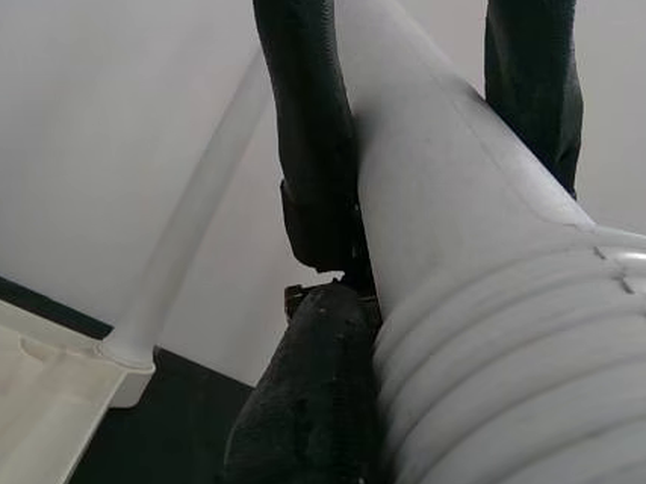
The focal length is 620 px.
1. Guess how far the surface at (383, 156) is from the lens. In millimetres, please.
approx. 107 mm
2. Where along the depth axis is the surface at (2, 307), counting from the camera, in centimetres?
approx. 48.4 cm
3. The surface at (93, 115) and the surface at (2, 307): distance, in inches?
approx. 7.2 in
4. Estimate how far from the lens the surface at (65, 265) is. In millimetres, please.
approx. 567 mm
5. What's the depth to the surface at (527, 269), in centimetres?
approx. 7.2 cm
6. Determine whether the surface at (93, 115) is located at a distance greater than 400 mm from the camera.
yes
